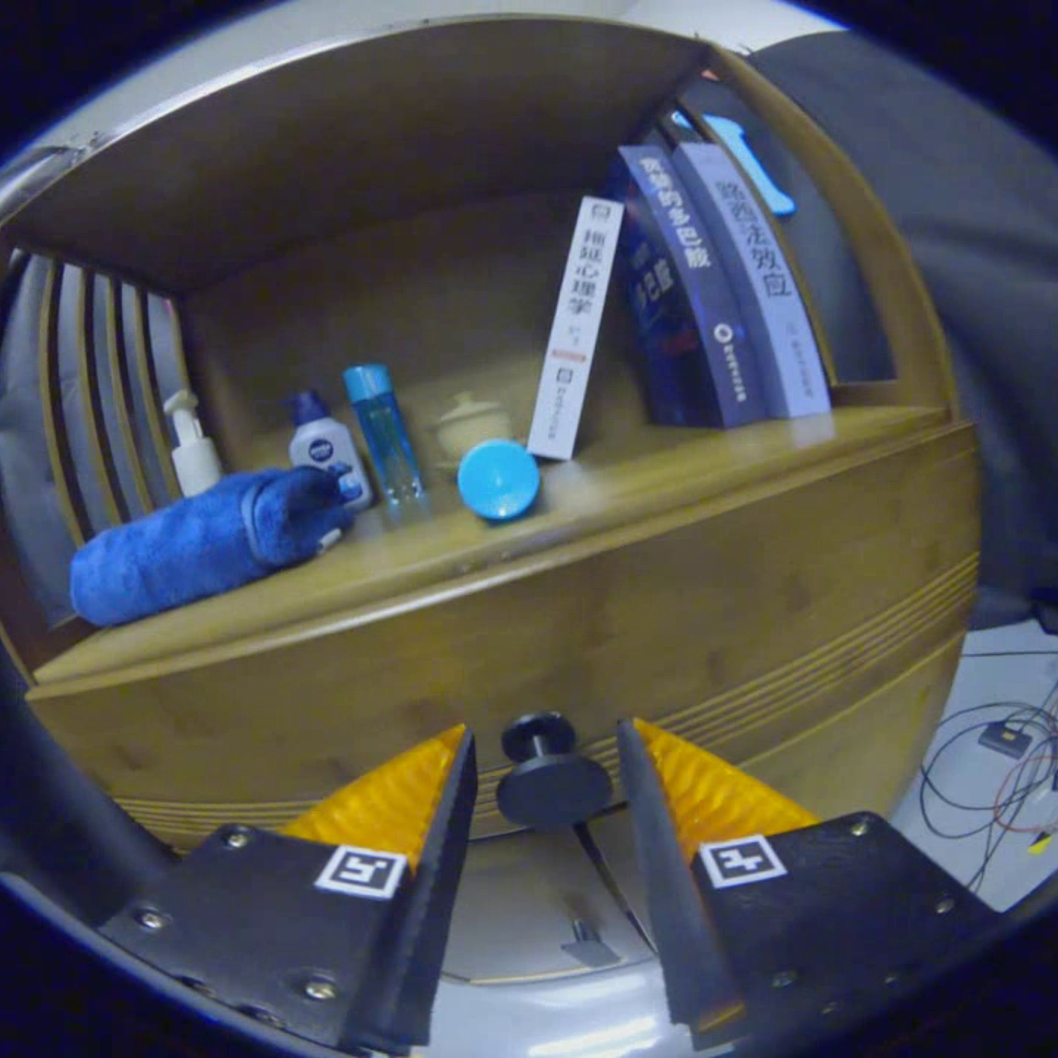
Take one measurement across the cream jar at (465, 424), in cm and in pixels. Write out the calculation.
True span ≈ 6.5 cm
Edges: (435, 437), (506, 407)
Span in pixels = √((506 − 435)² + (437 − 407)²) = 77 px
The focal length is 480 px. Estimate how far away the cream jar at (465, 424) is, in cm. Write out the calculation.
Depth = focal length × true span ÷ span in pixels = 480 × 6.5 ÷ 77 = 40.5 cm
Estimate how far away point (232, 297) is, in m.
0.393
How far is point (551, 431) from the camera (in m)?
0.338
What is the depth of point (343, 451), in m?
0.407
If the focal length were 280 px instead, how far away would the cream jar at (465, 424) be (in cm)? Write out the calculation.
Depth = focal length × true span ÷ span in pixels = 280 × 6.5 ÷ 77 = 23.6 cm
